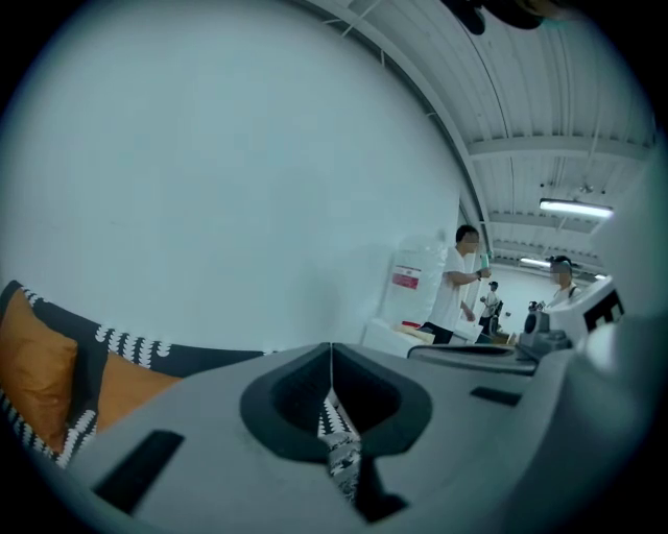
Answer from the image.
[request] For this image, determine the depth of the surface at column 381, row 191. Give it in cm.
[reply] 80.9 centimetres
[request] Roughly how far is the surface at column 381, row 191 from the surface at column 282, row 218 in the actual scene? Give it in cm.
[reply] 57.6 centimetres
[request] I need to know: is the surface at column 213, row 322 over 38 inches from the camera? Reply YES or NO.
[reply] NO
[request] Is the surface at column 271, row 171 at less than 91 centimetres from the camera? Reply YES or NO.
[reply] YES
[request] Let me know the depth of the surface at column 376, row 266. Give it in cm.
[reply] 86.4 centimetres
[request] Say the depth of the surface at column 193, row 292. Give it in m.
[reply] 0.423 metres
